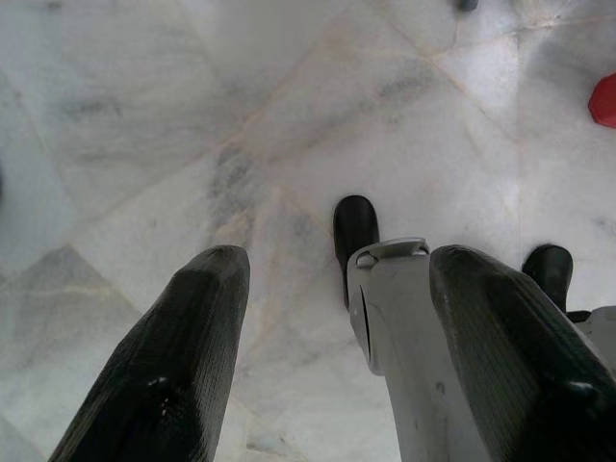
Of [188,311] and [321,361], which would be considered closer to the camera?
[188,311]

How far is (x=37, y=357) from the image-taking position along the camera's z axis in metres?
0.690

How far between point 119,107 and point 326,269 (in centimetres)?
43.3

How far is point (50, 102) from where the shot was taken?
64.3 cm

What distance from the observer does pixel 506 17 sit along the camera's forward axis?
0.609m

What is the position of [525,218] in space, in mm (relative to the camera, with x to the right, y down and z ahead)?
(346, -24, 634)

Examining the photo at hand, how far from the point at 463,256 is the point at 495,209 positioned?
60.4 centimetres

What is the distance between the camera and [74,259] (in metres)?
0.666

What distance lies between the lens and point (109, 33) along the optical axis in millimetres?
628

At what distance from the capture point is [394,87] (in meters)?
0.621

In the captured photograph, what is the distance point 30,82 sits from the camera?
2.105 feet

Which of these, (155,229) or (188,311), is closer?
(188,311)

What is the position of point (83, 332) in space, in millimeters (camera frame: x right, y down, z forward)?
(-400, 174, 679)

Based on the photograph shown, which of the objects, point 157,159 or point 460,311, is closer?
point 460,311

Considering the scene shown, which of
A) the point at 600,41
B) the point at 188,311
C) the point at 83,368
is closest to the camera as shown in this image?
the point at 188,311

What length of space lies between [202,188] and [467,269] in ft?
1.981

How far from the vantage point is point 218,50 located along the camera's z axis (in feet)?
2.044

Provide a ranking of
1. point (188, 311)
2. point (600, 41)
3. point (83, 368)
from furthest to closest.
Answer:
1. point (83, 368)
2. point (600, 41)
3. point (188, 311)

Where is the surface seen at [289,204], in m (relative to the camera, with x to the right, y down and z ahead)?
(-0.038, -0.046, 0.642)

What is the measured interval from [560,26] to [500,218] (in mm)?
314

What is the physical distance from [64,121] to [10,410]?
52.6 cm

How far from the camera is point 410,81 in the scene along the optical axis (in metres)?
0.620

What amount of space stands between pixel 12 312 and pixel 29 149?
0.286 m
